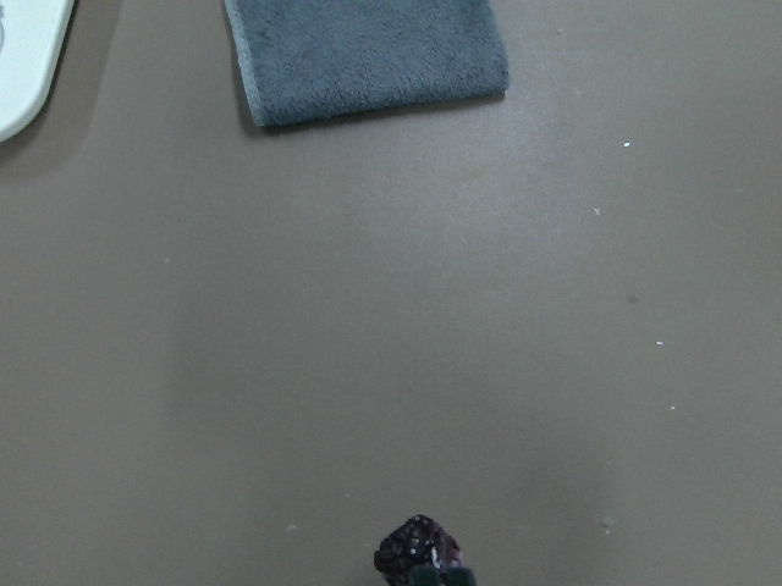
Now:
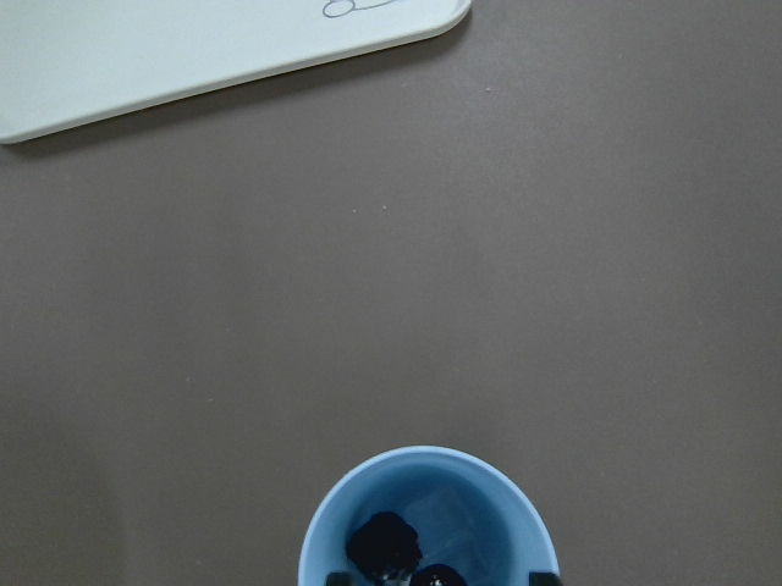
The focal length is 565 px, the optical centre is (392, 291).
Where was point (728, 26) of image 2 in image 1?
[308, 274]
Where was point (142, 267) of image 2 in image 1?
out of view
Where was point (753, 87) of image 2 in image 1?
[288, 364]
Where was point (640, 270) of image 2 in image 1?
[24, 550]
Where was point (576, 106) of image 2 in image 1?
[77, 310]
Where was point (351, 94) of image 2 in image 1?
out of view
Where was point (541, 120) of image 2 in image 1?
[29, 311]
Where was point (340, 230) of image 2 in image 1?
out of view
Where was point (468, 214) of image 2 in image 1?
out of view
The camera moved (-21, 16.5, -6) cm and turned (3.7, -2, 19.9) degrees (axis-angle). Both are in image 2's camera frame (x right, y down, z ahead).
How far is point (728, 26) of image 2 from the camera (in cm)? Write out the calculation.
Match in image 1: (308, 274)
Lens distortion: small
With the camera's turn undone = (308, 274) rotated by (-3.7, 2, -19.9) degrees = (333, 336)
Disparity in x = 333 − 728 = -395 px
Pixels from centre = 333 − 392 = -59 px
Depth = (focal length × move right − pixels from centre × move ahead) / disparity = (565 × (-21) − (-59) × (-6)) / (-395) = (-11865 − 354) / (-395) = -12219 / (-395) = 30.9 cm
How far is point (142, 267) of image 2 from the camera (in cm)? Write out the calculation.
Match in image 1: out of view, so can't triangulate
Estimated depth ≈ 29.6 cm
